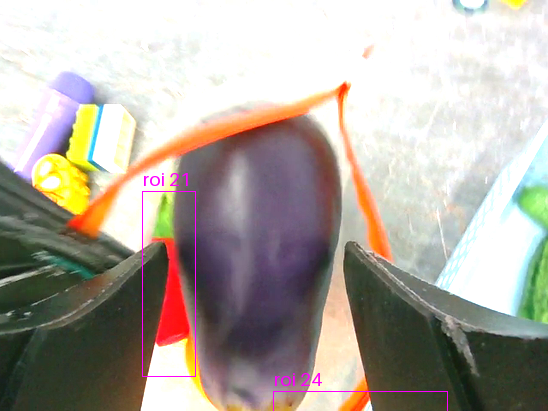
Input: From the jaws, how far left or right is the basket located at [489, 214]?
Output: right 17.6 cm
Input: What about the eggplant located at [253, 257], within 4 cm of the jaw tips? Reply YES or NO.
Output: YES
